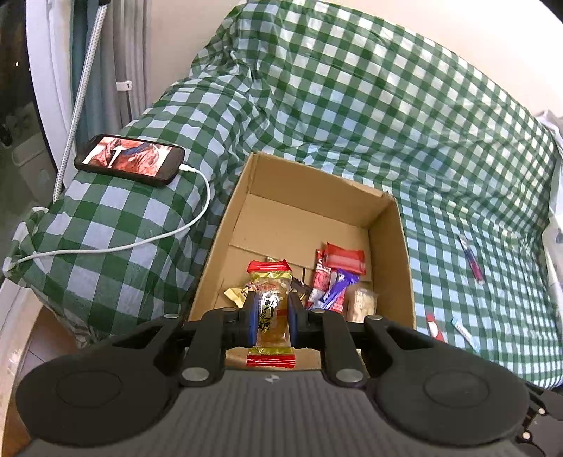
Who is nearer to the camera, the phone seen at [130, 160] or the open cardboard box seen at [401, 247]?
the phone

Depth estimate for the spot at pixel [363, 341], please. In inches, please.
3.5in

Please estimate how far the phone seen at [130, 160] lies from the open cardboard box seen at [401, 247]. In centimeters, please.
43.1cm

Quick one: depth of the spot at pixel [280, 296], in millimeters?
142mm

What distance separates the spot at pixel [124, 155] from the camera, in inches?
12.2in

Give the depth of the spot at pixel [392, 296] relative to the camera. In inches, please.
14.7in

